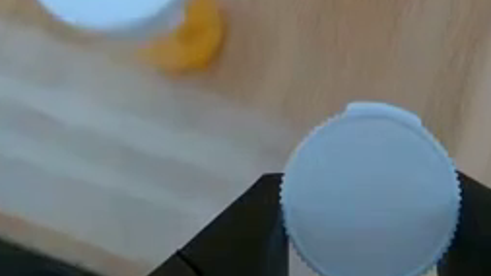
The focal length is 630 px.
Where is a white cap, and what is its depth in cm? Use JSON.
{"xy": [367, 185], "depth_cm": 9.3}
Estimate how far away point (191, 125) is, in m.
0.157
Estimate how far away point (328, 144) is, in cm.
9.4
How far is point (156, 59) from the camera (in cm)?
14.9
